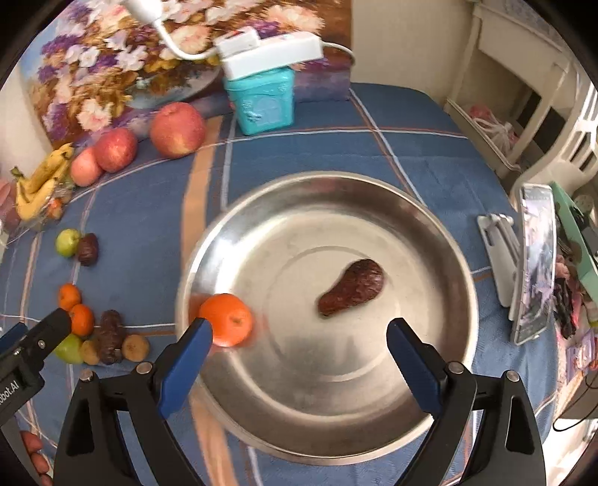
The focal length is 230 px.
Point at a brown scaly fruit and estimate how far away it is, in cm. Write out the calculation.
Pixel: (353, 288)
Edge pixels: (327, 317), (379, 265)
Apparent size = √((379 − 327)² + (317 − 265)²) = 74 px
True size ≈ 5.4 cm
Depth = focal length × true size ÷ apparent size = 230 × 5.4 ÷ 74 = 16.8 cm
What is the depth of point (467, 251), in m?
0.189
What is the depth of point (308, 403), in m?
0.145
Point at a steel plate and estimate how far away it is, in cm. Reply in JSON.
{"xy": [374, 209], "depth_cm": 19.5}
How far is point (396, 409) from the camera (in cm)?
13.3
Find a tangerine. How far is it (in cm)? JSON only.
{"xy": [228, 319], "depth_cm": 14.4}
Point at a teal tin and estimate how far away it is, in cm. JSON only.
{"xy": [261, 101], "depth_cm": 22.0}
